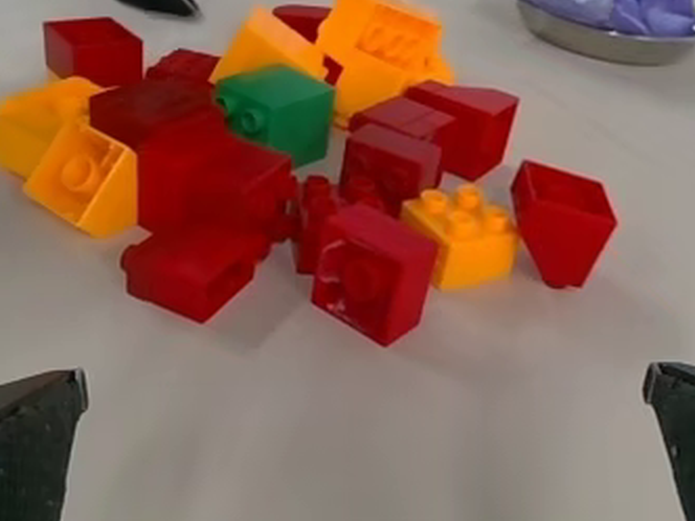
distance from camera to the point at (30, 134)? Answer in cm. Round it. Return JSON.
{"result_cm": 29}
So how far away from us is the point at (350, 170) in this picture? Answer in cm. Round it. Return JSON.
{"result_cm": 31}
Can you tell how far the point at (499, 473) is from the camera? Answer in cm. Round it. Return JSON.
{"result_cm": 21}
Depth estimate for the point at (243, 461), please. Answer in cm. Round it. Return JSON.
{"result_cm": 20}
Checking: how far is the point at (93, 277) from my camera right now? Answer in cm. Round it. Return JSON.
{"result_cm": 26}
Next, the distance between the point at (30, 134) and the point at (243, 461). Answer in cm. Round it. Return JSON.
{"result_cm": 15}
Guess how far the point at (323, 264) is from the lens. Answer in cm. Round it. Return JSON.
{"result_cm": 26}
What's the z-distance of the point at (622, 277) from the camera? Answer in cm. Round it. Return JSON.
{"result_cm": 31}
